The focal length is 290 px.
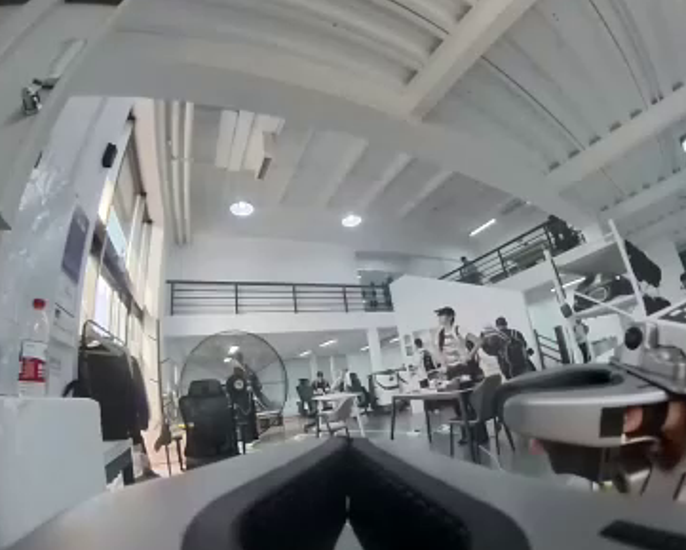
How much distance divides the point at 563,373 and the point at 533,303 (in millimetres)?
6173

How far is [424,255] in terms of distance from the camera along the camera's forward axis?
642.6cm

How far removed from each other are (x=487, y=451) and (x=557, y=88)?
3.109 metres

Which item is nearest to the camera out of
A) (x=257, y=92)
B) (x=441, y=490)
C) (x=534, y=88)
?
(x=441, y=490)

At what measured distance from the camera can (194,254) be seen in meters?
5.768

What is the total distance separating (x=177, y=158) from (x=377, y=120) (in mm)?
3980

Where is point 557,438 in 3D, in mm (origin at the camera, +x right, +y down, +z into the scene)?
(121, 89, 123)

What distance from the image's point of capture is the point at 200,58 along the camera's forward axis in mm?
1091

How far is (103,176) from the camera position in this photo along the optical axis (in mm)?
1773

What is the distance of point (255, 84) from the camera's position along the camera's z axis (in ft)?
4.099

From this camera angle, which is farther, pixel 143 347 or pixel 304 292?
pixel 304 292

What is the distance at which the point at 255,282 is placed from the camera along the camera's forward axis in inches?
234.18

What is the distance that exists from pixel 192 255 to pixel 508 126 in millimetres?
5906

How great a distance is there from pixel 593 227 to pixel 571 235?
234.5 cm

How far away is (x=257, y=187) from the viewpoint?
540.4 cm

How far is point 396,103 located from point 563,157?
6.444ft

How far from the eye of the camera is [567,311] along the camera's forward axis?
1.842m

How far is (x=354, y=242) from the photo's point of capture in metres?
6.972

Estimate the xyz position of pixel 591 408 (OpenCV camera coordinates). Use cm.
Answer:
(13.3, 6.8, 11.4)

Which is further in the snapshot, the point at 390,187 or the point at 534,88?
the point at 390,187

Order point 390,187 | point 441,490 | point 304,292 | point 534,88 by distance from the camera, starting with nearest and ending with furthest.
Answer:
1. point 441,490
2. point 534,88
3. point 390,187
4. point 304,292

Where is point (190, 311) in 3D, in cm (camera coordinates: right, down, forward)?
(-305.8, 69.2, 533.5)

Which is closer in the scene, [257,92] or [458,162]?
[257,92]
